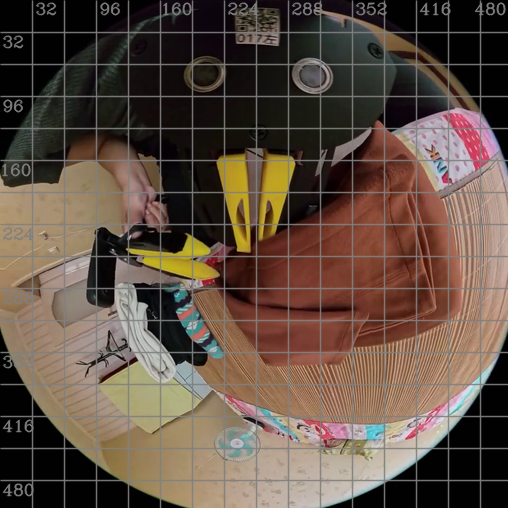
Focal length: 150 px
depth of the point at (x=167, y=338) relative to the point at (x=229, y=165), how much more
Around 15.4 in
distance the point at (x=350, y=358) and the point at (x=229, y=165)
Around 17.4 in
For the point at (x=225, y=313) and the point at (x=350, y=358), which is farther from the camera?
The point at (x=225, y=313)
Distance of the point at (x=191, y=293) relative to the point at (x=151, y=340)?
Around 9.7 in
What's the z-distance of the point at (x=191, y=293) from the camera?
Around 22.1 in
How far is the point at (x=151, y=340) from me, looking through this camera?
Around 15.9 in
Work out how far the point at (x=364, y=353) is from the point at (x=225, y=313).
Around 16.5 in
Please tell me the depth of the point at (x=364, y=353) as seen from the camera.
Around 9.3 in
